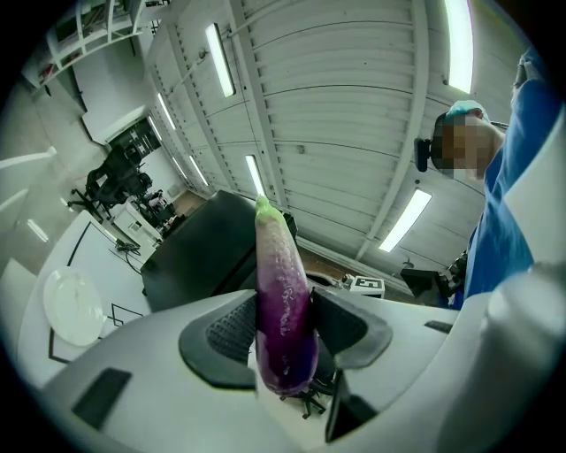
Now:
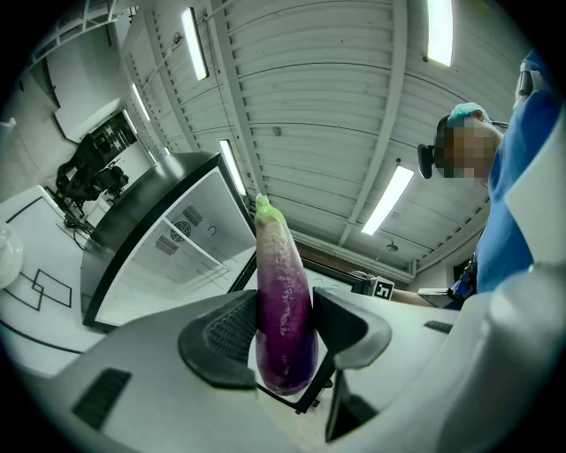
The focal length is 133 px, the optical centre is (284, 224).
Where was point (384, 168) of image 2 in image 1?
[404, 188]
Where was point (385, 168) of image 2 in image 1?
[405, 188]
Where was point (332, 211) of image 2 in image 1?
[350, 226]
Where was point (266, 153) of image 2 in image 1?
[289, 169]
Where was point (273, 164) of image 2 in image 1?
[296, 179]
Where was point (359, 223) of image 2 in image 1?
[377, 239]
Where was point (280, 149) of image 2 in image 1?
[303, 166]
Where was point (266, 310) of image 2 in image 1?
on the gripper
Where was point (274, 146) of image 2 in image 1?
[297, 162]
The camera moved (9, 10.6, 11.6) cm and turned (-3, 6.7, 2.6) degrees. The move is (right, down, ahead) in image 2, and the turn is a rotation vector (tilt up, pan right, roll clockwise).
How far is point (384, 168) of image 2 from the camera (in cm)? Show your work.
Match in image 1: (404, 188)
Lens distortion: too large to triangulate
Depth ≈ 142.0 cm
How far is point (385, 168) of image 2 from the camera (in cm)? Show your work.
Match in image 1: (405, 188)
Lens distortion: too large to triangulate
Depth ≈ 141.3 cm
